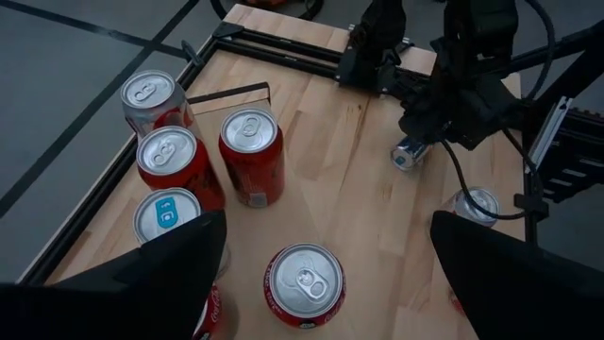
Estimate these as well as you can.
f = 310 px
Question: How far off is the spot at (342, 82) from whoever took this picture? Reply in plain English.
Answer: Estimated at 67.9 centimeters.

Question: How far off is the spot at (318, 223) from whoever took this picture? Reply in plain English.
Answer: Estimated at 53.2 centimeters.

Question: How far off is the spot at (575, 287) from whoever took this picture? Reply in plain English.
Answer: Estimated at 5.8 centimeters.

Question: How far off is the spot at (67, 91) from whoever took this picture? Reply in plain English.
Answer: Estimated at 174.1 centimeters.

Question: How far off is the spot at (349, 110) from whoever took this picture? Reply in plain English.
Answer: Estimated at 66.8 centimeters.

Question: How far off is the spot at (93, 294) from whoever took this picture? Reply in plain English.
Answer: Estimated at 4.9 centimeters.

